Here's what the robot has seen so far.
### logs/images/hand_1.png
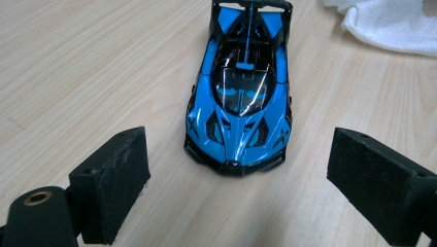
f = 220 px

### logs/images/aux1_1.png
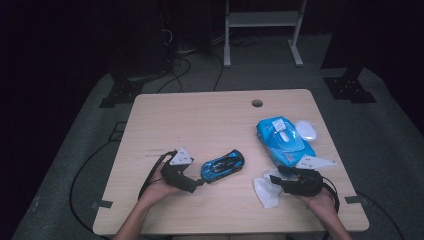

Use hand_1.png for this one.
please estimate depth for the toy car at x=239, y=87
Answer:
0.15 m
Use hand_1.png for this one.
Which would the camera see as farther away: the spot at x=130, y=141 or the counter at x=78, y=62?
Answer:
the counter at x=78, y=62
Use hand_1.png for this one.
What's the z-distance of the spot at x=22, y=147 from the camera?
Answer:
0.15 m
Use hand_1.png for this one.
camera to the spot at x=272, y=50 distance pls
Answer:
0.16 m
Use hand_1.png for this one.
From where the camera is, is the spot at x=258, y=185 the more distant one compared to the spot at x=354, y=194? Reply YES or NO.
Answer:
YES
